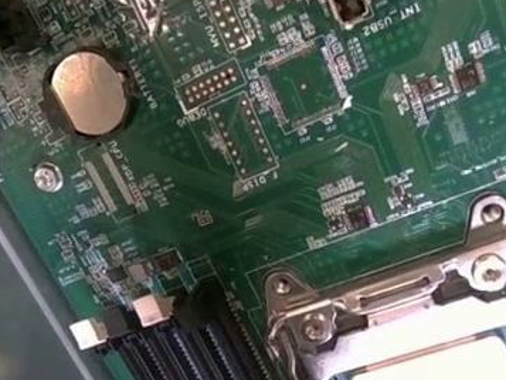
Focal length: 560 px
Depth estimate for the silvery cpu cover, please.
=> ~14.0 cm.
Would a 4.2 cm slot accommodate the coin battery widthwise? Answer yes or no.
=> Yes.
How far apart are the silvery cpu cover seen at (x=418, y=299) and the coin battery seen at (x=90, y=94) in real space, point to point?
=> ~9.6 cm.
